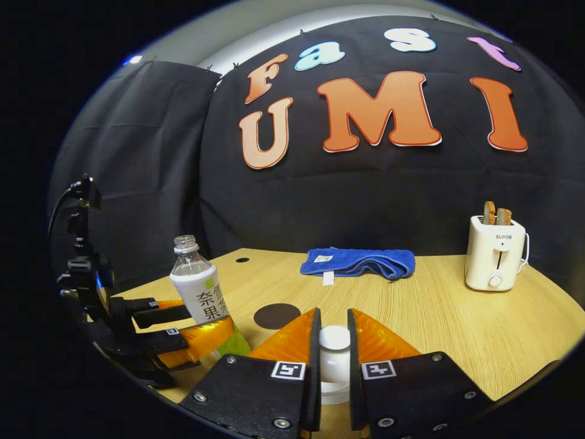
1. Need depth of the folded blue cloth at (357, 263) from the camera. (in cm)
44.7cm.
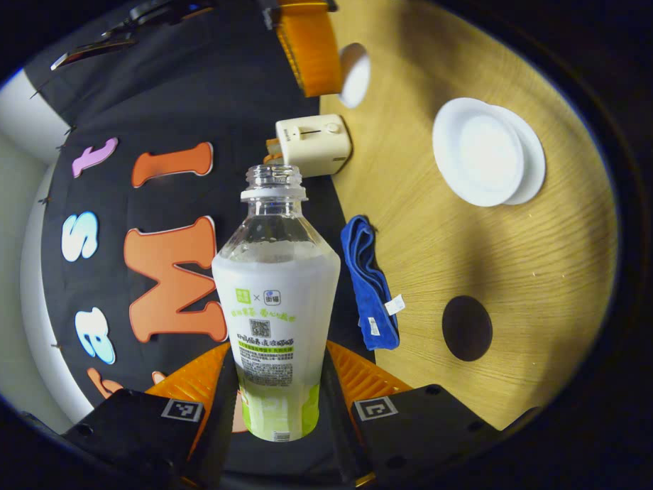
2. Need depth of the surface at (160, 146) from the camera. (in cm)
55.2cm.
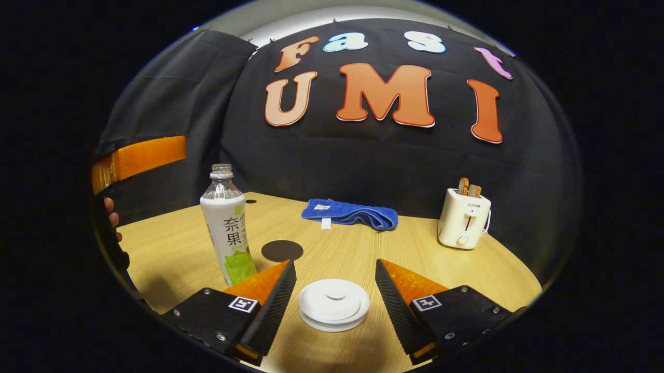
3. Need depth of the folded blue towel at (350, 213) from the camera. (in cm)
48.9cm.
